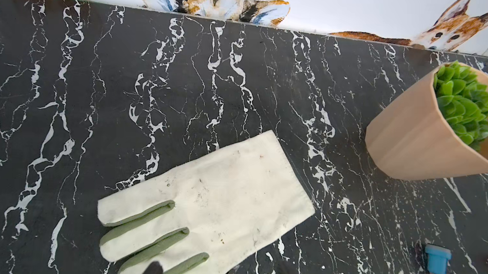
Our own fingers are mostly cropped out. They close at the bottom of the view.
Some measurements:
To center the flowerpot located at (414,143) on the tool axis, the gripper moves 25 centimetres right and 3 centimetres down.
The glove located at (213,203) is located 18 centimetres from the end effector's fingertips.
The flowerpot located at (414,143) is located 31 centimetres from the end effector's fingertips.
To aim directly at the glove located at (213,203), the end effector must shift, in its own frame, down.
